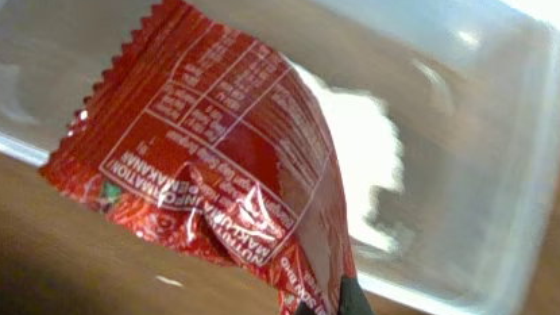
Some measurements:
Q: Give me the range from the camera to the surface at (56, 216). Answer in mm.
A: 274mm
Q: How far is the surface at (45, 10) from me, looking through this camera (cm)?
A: 29.6cm
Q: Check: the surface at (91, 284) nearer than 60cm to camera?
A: yes
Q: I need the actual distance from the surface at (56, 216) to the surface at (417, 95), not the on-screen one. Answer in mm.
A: 247mm
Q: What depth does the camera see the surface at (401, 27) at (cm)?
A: 32.0cm
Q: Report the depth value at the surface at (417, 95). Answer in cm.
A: 31.3cm
